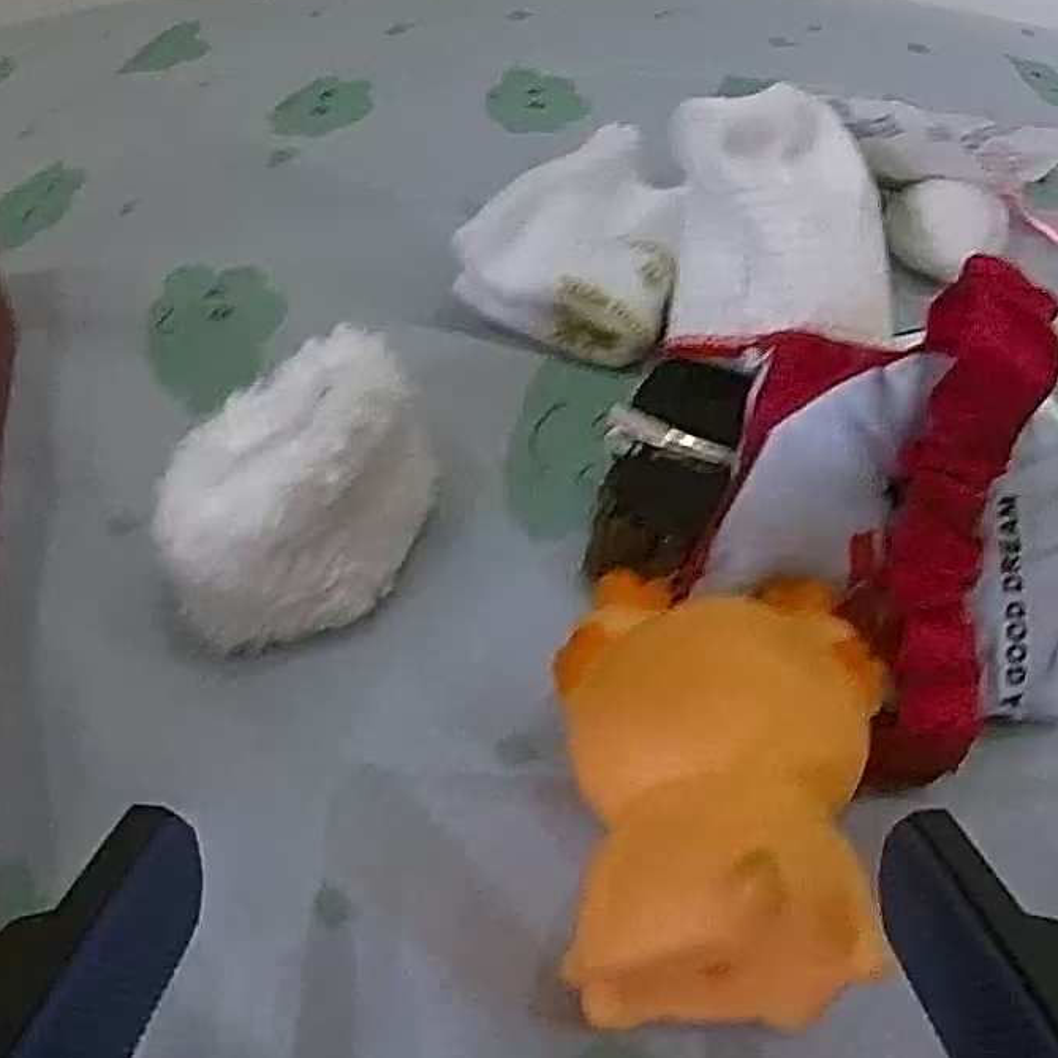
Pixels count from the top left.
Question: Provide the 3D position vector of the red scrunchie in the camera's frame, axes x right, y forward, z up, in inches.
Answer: (3.5, 7.5, -0.1)

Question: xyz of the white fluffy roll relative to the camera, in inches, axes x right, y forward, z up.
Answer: (-1.8, 7.3, 0.2)

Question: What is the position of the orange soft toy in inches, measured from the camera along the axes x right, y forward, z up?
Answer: (1.0, 5.6, -1.7)

